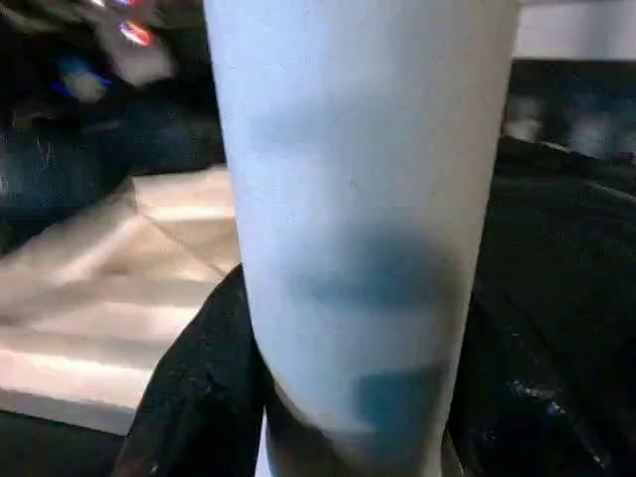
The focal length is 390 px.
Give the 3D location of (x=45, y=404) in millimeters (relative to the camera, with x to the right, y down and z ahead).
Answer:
(-163, 97, 231)

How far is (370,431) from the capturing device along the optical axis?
74 mm

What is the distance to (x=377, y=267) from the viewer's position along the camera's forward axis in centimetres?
6.1

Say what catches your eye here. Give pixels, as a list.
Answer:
- leg (358,198)

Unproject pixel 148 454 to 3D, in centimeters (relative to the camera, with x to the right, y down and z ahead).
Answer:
(-2.5, 3.1, 5.6)

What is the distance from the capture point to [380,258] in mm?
61

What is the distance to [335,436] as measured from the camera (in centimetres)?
7.5

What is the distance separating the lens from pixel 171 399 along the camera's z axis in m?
0.063

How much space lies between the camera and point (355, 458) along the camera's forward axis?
0.077m

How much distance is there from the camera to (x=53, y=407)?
0.752 ft

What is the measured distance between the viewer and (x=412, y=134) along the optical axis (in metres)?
0.054
